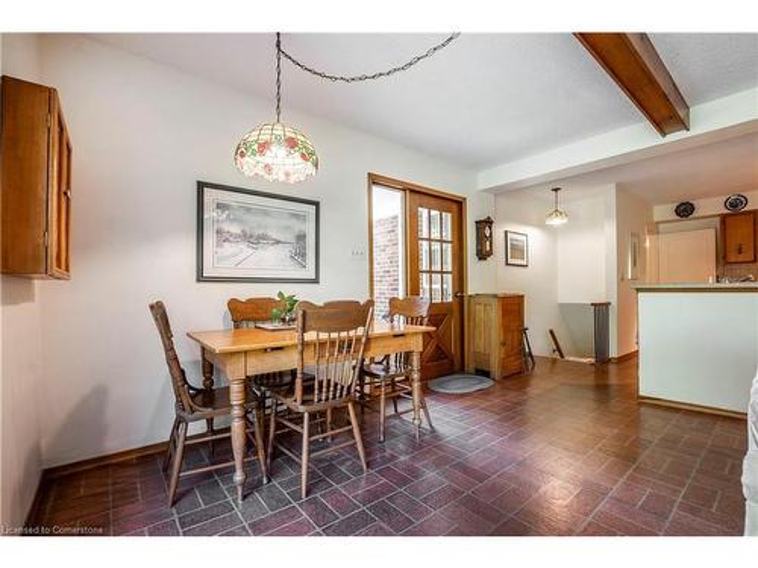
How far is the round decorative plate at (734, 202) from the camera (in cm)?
554.3
